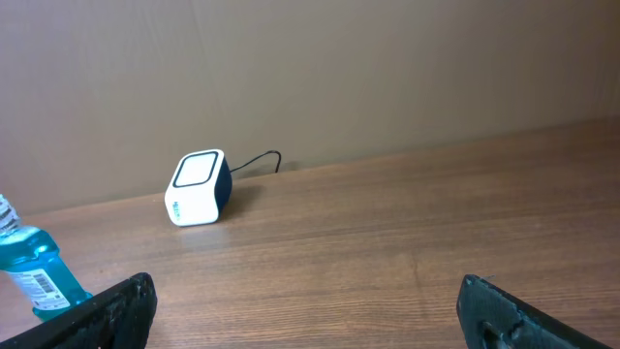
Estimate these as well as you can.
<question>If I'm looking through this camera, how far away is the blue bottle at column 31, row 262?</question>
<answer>Looking through the camera, the blue bottle at column 31, row 262 is about 31.1 centimeters away.</answer>
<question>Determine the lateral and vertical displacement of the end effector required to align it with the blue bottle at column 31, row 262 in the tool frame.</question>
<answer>To line the gripper up with the blue bottle at column 31, row 262 in its own frame, it should move 27.6 centimeters left and 13.8 centimeters down.</answer>
